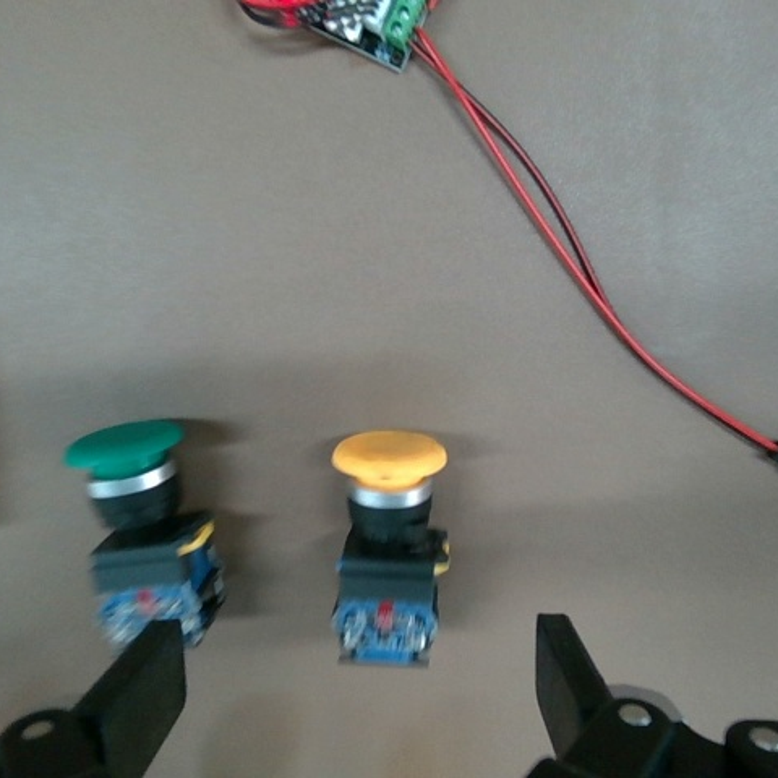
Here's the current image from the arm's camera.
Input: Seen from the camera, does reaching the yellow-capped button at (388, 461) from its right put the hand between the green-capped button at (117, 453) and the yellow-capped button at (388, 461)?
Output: no
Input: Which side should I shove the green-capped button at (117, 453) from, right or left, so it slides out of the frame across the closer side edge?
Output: right
